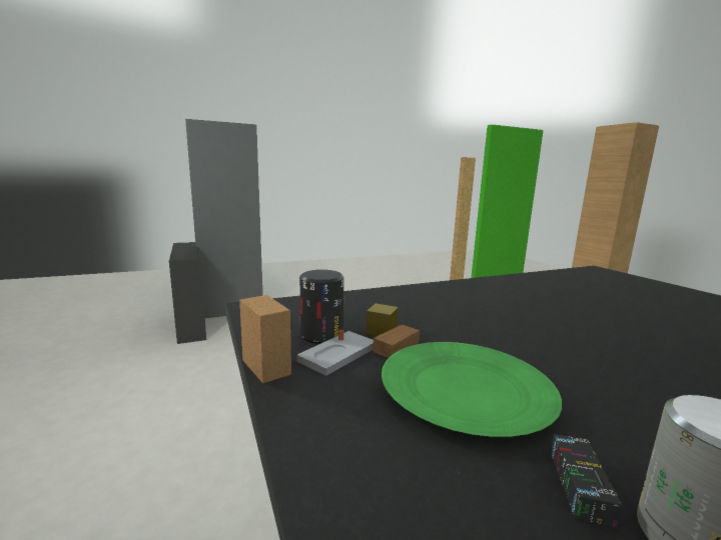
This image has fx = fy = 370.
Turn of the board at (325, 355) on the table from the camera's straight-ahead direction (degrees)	38
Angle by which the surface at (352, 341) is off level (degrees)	0
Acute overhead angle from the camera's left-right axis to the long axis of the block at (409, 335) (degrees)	49
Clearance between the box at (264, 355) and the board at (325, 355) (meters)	0.02
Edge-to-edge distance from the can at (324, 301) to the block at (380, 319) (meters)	0.04
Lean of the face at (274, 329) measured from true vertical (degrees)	0
